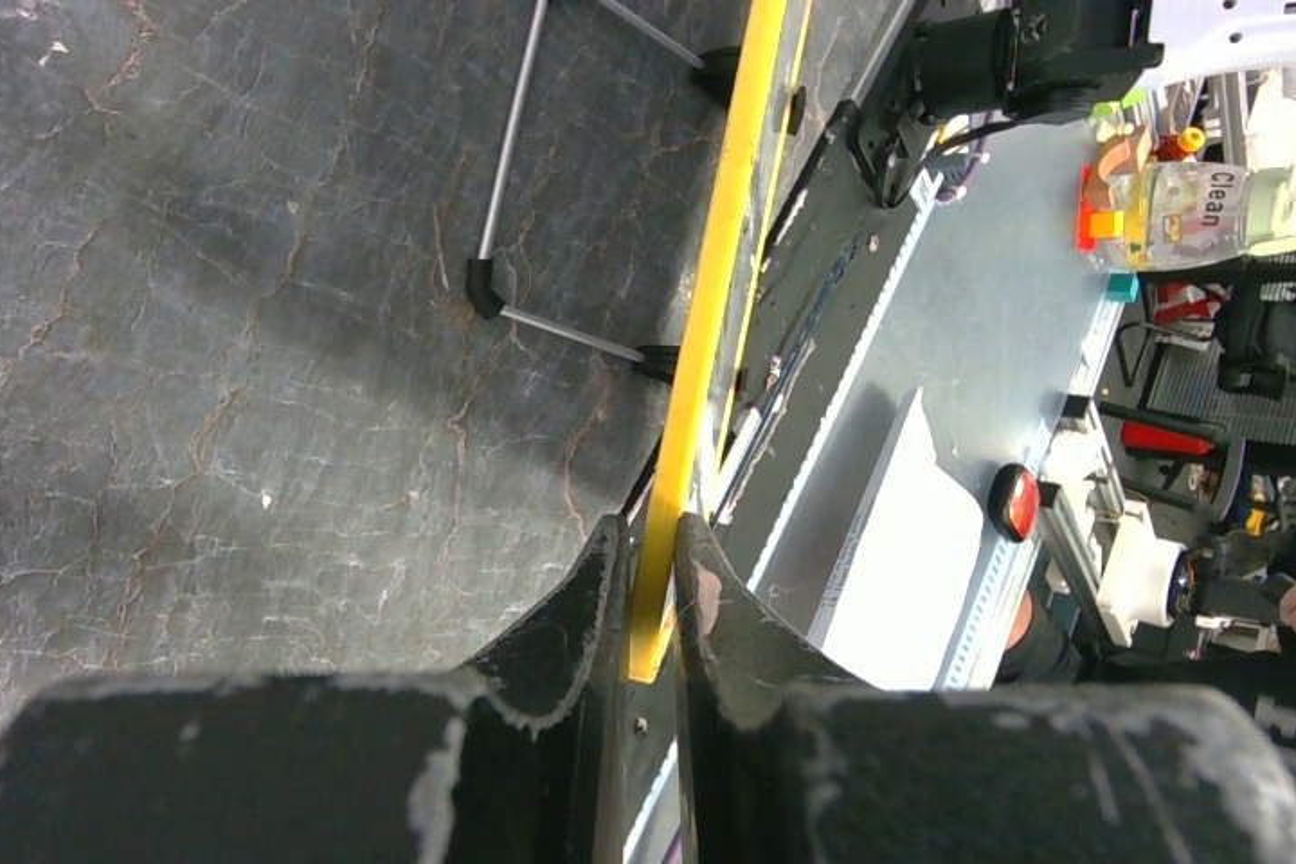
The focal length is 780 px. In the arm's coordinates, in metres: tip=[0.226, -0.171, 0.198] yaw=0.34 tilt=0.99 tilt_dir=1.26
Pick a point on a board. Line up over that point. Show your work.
Board: at (684, 485)
Where the gripper would land: (303, 428)
Gap right in the picture ~ -0.004 m
Gap up in the picture ~ 0.011 m, after correcting for the viewing angle (in raw pixels, the point is below the landing spot)
Picture right, in the arm's axes = (cos(yaw), sin(yaw)) = (cos(0.34), sin(0.34)) = (0.943, 0.333)
Picture up, in the arm's axes = (-sin(yaw), cos(yaw)) = (-0.333, 0.943)
Move = gap right * picture right + gap up * picture up = -0.004 * (0.943, 0.333) + 0.011 * (-0.333, 0.943) = (-0.007, 0.009) m
Target = tip + move = (0.226, -0.171) + (-0.007, 0.009) = (0.219, -0.162) m
Length of the move = sqrt((-0.007)**2 + 0.009**2) = 0.011 m
Lined up before the move (within 0.02 m)? 0.011 < 0.02, so yes
